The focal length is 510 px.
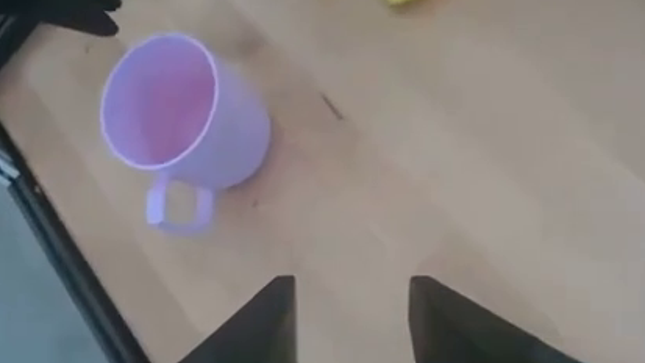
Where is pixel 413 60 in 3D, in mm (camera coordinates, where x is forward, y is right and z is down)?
(366, 64, -85)

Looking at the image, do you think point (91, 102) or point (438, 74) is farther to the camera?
point (91, 102)

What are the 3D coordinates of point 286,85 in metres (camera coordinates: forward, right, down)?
(0.396, -0.028, -0.073)

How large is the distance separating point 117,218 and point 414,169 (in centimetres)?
25.1

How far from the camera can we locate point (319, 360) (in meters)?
0.339

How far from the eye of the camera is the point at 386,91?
1.204 ft

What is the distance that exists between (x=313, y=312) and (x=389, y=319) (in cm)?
5.4

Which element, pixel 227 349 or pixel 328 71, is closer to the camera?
pixel 227 349

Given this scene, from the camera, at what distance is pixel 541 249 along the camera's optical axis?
31.0 cm

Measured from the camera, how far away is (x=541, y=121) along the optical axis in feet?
1.074

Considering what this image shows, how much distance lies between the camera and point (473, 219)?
1.073 feet

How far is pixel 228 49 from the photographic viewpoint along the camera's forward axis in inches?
16.59

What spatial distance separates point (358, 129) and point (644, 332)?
21.7cm

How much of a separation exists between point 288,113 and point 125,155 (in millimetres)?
125

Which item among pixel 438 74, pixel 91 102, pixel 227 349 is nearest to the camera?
pixel 227 349

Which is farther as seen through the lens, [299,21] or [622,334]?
[299,21]

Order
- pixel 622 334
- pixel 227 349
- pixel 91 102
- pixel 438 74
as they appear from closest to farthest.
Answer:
1. pixel 227 349
2. pixel 622 334
3. pixel 438 74
4. pixel 91 102

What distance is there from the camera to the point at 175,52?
1.102 feet

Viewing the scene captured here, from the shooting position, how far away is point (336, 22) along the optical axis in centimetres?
39.3

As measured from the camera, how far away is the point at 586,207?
307 mm

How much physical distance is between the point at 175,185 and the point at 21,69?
8.97 inches

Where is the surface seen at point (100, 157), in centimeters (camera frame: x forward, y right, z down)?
(44.3, -19.5, -2.1)

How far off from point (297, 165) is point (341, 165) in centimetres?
3.4
